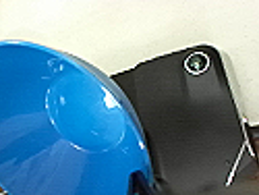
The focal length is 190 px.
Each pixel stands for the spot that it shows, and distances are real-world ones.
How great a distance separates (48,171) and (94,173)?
0.05m

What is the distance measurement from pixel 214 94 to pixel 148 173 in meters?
0.37

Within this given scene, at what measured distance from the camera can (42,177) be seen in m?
0.18

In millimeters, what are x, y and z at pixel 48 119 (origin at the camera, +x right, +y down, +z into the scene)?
(-87, 24, 196)

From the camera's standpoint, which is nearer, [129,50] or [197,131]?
[197,131]

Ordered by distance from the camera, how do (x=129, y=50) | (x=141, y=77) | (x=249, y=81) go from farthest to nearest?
1. (x=129, y=50)
2. (x=249, y=81)
3. (x=141, y=77)

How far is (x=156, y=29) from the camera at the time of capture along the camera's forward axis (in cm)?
78.4

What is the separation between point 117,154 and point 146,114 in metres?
0.33

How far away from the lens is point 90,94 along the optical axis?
0.594 feet

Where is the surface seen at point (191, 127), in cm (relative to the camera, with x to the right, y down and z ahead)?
(14.5, 7.1, 45.2)

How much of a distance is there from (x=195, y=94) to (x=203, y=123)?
7.1 centimetres

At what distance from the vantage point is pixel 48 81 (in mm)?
180

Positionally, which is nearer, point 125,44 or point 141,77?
point 141,77

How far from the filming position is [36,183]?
6.98 inches

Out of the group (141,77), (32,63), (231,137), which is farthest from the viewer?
(141,77)

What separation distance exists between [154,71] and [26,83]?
1.276 ft

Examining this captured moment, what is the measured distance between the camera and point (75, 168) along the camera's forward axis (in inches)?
7.44

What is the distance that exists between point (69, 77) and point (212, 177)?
0.38 metres

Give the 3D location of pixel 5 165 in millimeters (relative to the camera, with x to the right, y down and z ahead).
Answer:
(-122, 66, 174)

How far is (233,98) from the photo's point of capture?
0.43 metres

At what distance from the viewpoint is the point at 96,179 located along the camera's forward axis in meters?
0.18

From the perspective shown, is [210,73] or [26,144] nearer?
[26,144]

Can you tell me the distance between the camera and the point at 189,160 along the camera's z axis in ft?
1.44
